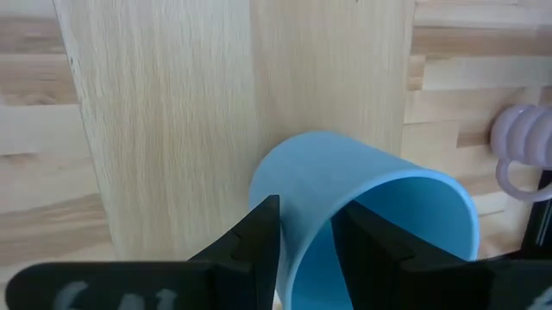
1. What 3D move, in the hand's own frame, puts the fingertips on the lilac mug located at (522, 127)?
0.314 m right, then 0.033 m down, then 0.264 m forward
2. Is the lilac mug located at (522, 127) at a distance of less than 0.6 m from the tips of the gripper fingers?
yep
